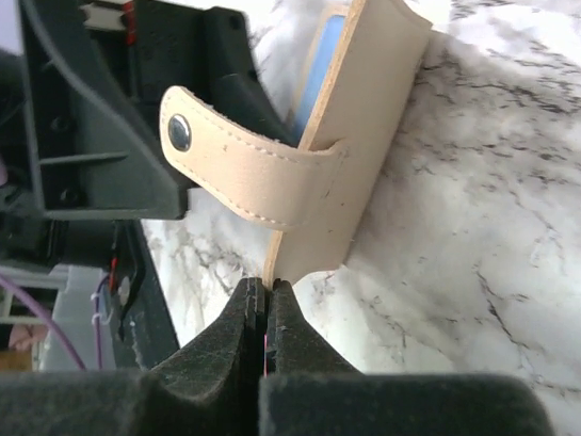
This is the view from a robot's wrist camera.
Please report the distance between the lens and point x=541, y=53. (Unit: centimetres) 14.5 centimetres.
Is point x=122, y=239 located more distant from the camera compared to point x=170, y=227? Yes.
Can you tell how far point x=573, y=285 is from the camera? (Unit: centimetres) 12.6 centimetres.
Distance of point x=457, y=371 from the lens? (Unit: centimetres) 15.6 centimetres.
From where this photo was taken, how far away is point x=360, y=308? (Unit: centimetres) 19.3 centimetres.
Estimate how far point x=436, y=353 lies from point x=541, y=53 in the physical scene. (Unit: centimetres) 10.3 centimetres.
